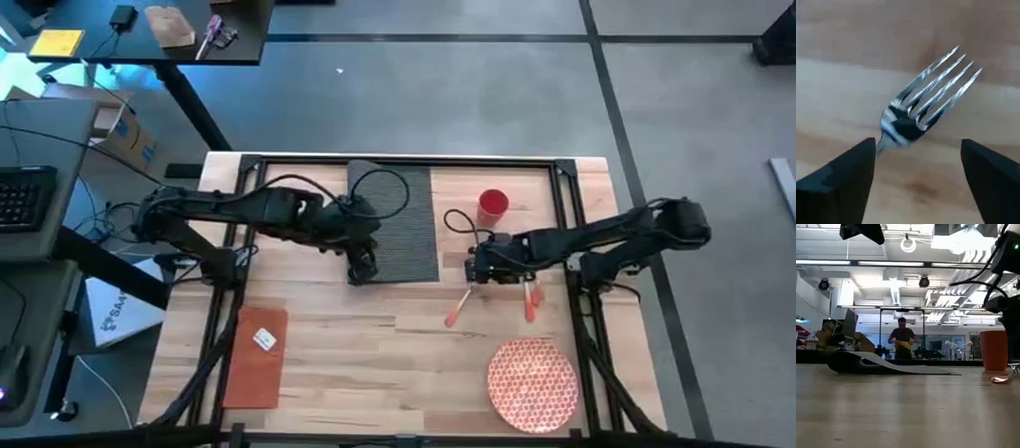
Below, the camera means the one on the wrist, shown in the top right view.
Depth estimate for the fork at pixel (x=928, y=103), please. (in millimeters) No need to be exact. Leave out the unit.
126
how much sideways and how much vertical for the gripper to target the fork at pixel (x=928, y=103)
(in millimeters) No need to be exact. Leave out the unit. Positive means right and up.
[7, 17]
